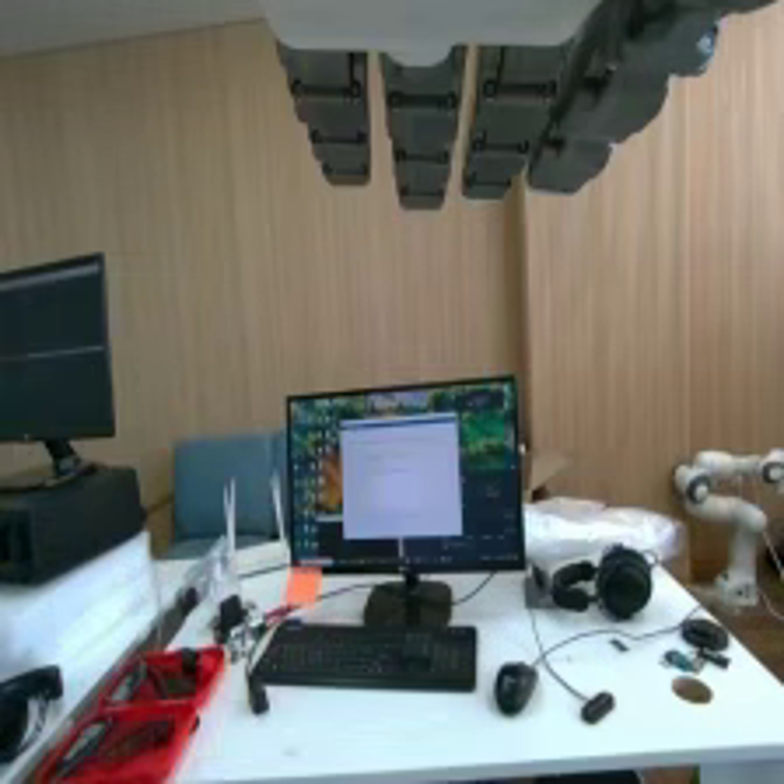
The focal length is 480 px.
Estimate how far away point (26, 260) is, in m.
2.86
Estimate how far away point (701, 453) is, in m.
2.47
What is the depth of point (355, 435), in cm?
112.7
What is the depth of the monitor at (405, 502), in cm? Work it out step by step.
Actual size: about 52.7 cm
Edge pixels: (293, 508), (520, 497)
Apparent size = sqrt((520 - 293)^2 + (508 - 497)^2) = 227 px
Distance = focal length * actual size / apparent size = 480 * 52.7 / 227 = 111.4 cm
